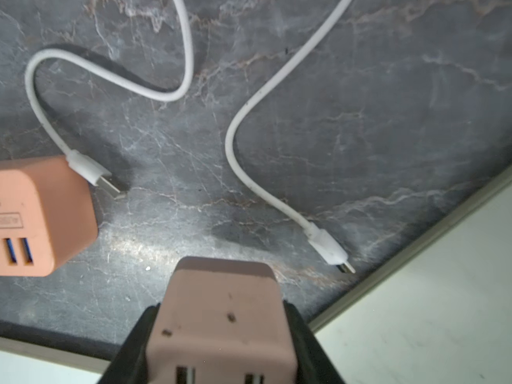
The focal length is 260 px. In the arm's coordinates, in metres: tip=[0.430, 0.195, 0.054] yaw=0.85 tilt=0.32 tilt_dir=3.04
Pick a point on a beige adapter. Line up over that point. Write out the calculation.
Beige adapter: at (2, 217)
Spot straight below the gripper: (236, 258)
Gap right in the picture ≈ -0.104 m
Gap up in the picture ≈ 0.023 m
Picture right, in the arm's axes = (cos(yaw), sin(yaw)) = (cos(0.85), sin(0.85)) = (0.660, 0.751)
Picture up, in the arm's axes = (-sin(yaw), cos(yaw)) = (-0.751, 0.660)
Move = gap right * picture right + gap up * picture up = -0.104 * (0.660, 0.751) + 0.023 * (-0.751, 0.660) = (-0.086, -0.063) m
Goal = tip + move = (0.430, 0.195) + (-0.086, -0.063) = (0.344, 0.132) m
Length of the move = sqrt((-0.086)^2 + (-0.063)^2) = 0.107 m
Lined up already (within 0.02 m)? 0.107 >= 0.02, so no
